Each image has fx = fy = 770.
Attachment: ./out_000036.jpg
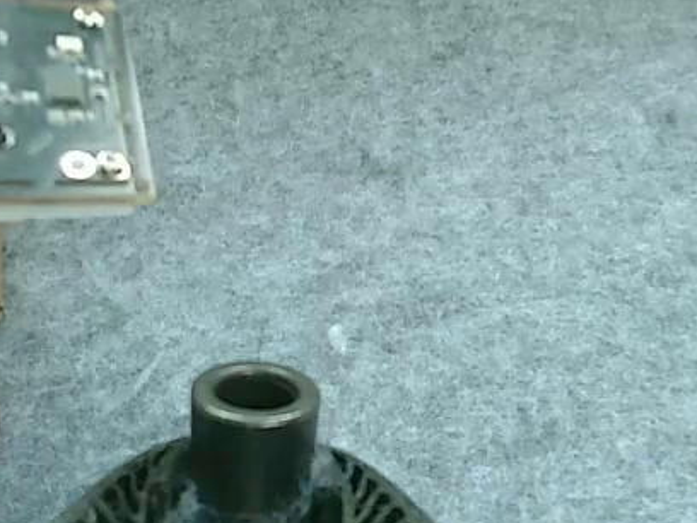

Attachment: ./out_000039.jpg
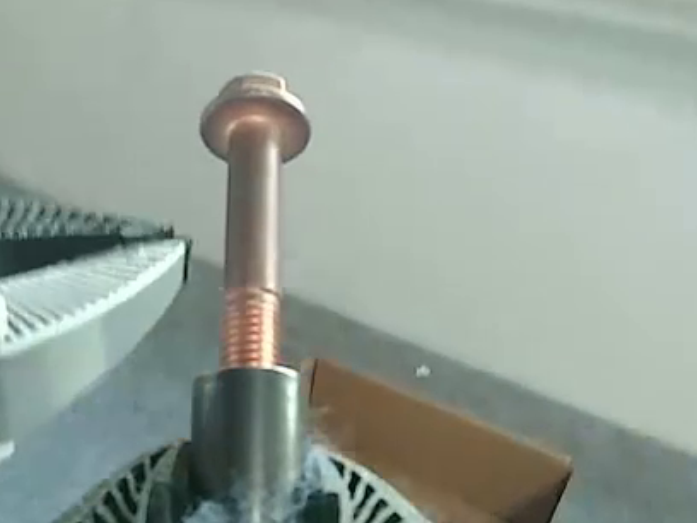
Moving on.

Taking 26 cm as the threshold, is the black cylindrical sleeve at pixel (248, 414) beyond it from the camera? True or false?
false
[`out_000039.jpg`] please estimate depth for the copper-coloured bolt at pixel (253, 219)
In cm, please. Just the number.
12.2
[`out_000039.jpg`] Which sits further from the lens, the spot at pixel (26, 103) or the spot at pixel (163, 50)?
spot at pixel (26, 103)
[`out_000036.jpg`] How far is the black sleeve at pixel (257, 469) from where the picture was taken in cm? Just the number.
10.2
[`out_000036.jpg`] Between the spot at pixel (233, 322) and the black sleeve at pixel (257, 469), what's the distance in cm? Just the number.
11.7
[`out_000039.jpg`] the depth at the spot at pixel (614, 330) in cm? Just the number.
50.8
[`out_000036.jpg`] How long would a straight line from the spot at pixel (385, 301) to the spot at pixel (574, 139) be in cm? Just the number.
8.4
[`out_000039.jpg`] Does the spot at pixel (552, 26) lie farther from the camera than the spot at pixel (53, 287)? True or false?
true
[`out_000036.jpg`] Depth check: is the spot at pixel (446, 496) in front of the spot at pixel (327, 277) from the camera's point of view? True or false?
true
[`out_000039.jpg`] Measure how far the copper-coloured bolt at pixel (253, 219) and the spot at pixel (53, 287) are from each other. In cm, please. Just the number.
7.4
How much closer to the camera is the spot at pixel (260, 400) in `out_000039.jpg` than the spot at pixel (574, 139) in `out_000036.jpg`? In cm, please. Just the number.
14.4
